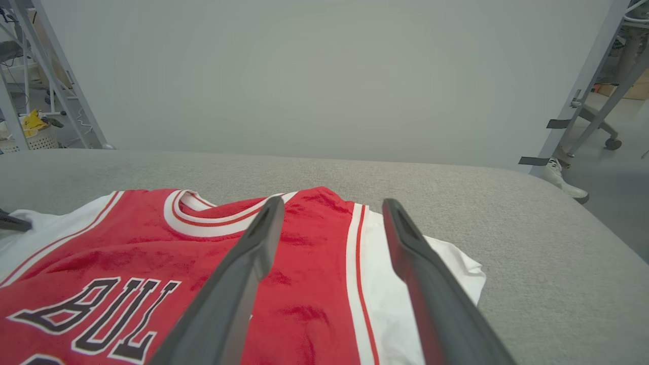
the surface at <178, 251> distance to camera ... 21.6 centimeters
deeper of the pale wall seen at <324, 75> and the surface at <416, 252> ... the pale wall seen at <324, 75>
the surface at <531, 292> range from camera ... 20.6 centimeters
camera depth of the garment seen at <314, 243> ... 23.5 centimeters
